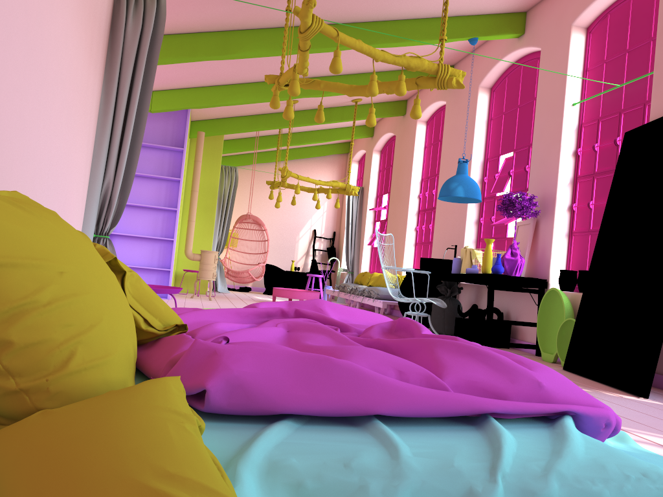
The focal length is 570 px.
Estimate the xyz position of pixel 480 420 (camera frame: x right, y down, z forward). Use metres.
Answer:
(0.46, 0.52, 1.79)

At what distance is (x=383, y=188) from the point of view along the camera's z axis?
41.4 feet

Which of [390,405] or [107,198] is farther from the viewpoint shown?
[107,198]

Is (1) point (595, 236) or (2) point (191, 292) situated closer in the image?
(1) point (595, 236)

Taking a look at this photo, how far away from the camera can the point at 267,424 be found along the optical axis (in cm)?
156

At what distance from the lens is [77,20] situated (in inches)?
131

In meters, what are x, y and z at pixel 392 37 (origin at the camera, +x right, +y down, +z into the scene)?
(0.71, -2.55, 6.71)

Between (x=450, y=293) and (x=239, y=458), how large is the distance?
254 inches

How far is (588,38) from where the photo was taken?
20.4 feet

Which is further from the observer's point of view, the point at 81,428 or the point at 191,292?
the point at 191,292

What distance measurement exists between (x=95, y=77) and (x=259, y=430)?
338 cm

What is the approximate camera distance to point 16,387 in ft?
4.12

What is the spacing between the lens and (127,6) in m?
4.41

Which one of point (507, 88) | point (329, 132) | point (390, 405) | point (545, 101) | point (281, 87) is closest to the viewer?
point (390, 405)

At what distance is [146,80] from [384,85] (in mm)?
2049

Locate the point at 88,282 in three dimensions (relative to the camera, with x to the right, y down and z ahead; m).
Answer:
(-0.62, 0.07, 1.47)

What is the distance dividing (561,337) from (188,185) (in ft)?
25.4

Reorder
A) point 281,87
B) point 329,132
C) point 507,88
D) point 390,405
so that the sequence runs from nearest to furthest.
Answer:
point 390,405
point 281,87
point 507,88
point 329,132

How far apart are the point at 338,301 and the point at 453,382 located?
1115 cm

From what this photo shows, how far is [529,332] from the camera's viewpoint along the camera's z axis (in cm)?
635

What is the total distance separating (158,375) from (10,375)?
56 cm

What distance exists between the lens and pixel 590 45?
620 centimetres

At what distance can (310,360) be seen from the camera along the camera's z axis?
163 cm
